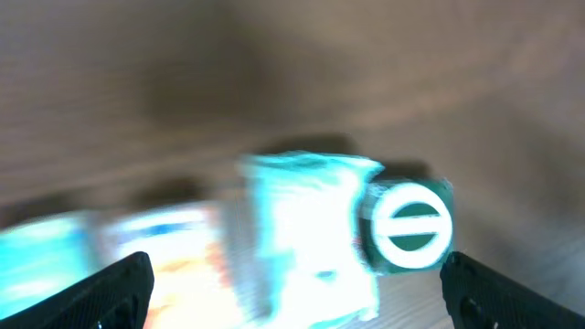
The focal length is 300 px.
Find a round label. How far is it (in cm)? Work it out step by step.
Pixel: (405, 195)
Edges: (411, 183), (411, 268)
Span in the image = 268 - 183 = 85 px
True span ~ 5.8 cm
Distance = focal length * true span / span in the image = 300 * 5.8 / 85 = 20.5 cm
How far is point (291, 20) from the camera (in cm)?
21.9
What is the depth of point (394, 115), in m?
0.233
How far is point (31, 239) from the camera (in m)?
0.155
